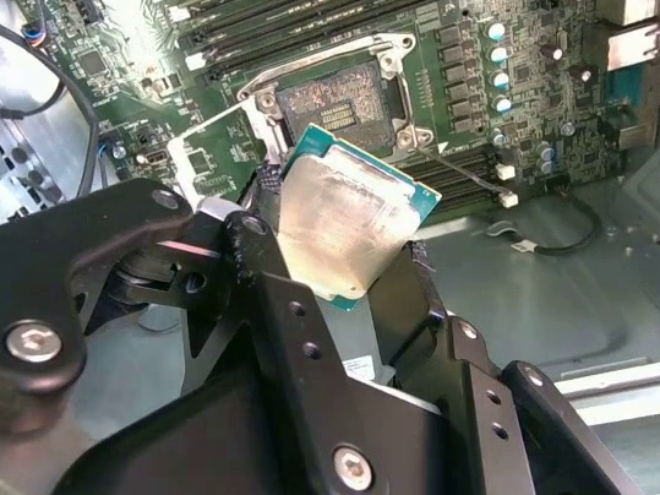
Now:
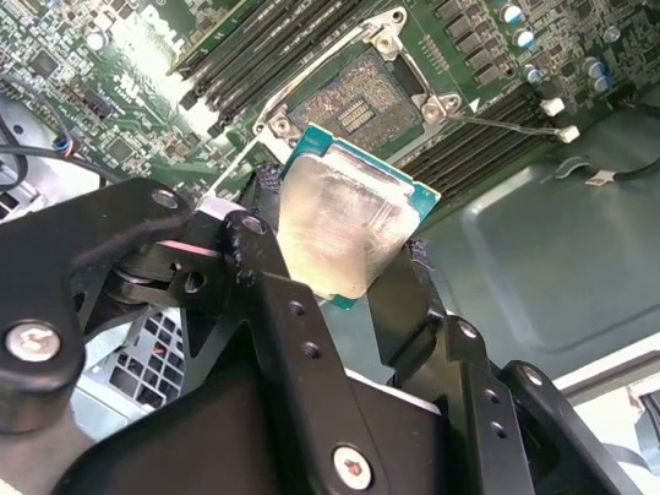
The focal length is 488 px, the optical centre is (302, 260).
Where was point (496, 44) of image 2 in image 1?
[478, 101]
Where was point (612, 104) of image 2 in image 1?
[548, 187]
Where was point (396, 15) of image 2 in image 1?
[406, 40]
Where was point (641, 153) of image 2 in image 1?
[559, 235]
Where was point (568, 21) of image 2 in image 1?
[540, 105]
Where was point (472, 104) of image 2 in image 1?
[439, 145]
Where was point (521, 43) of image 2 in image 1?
[498, 108]
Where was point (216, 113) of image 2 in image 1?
[208, 64]
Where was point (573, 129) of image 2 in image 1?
[514, 197]
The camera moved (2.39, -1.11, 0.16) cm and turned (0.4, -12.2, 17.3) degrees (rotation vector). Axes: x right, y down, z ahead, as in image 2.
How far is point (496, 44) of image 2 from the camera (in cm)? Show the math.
In image 1: (478, 101)
Lens distortion: small
Corrected for the turn = (478, 101) rotated by (-0.4, 12.2, -17.3) degrees = (542, 24)
Parallax in x = 542 - 496 = 46 px
Pixels from centre = 542 - 302 = 240 px
Depth = (focal length * move right - pixels from centre * move ahead) / parallax = (488 * 2.39 - 240 * 0.16) / 46 = (1166.32 - 38.4) / 46 = 1127.92 / 46 = 24.5 cm
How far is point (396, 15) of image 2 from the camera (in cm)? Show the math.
In image 1: (406, 40)
Lens distortion: small
Corrected for the turn = (406, 40) rotated by (-0.4, 12.2, -17.3) degrees = (443, -6)
Parallax in x = 443 - 396 = 47 px
Pixels from centre = 443 - 302 = 141 px
Depth = (focal length * move right - pixels from centre * move ahead) / parallax = (488 * 2.39 - 141 * 0.16) / 47 = (1166.32 - 22.56) / 47 = 1143.76 / 47 = 24.3 cm
